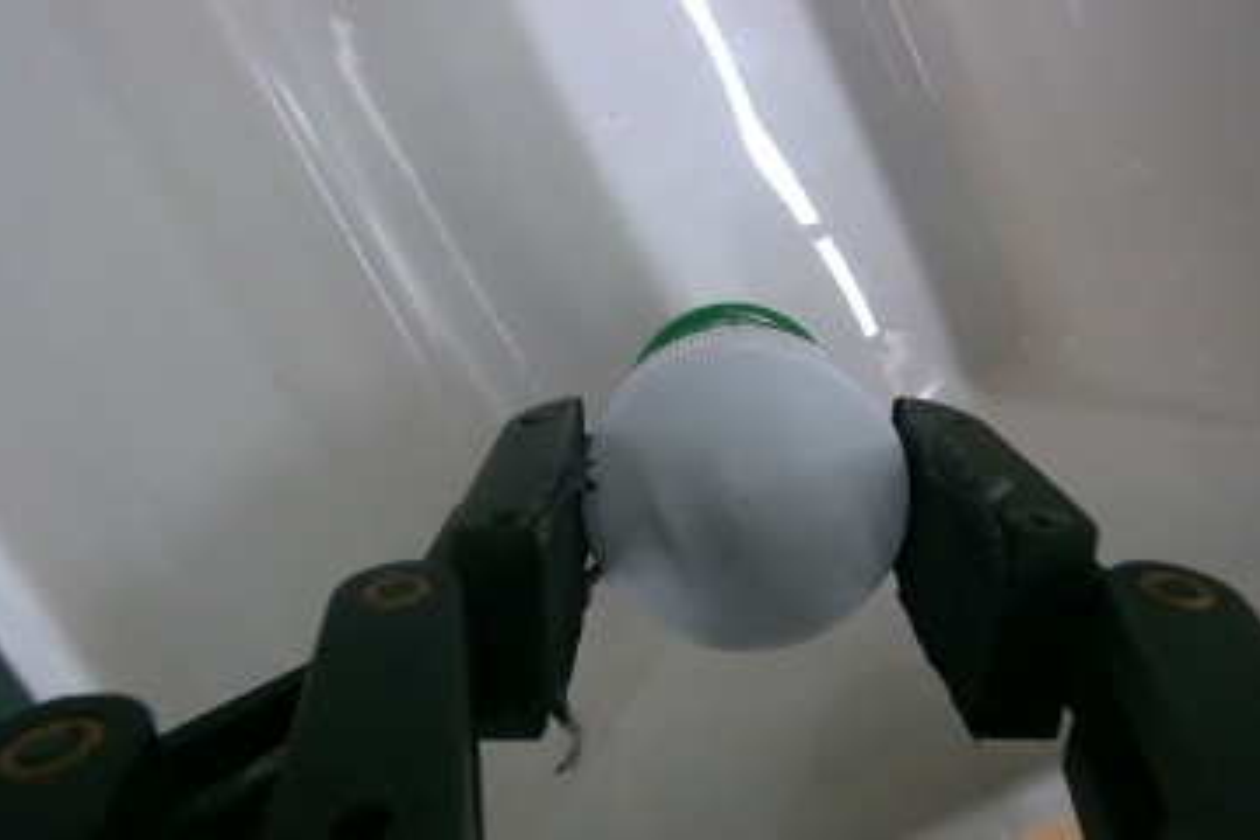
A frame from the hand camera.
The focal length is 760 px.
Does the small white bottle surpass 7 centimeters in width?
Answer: No.
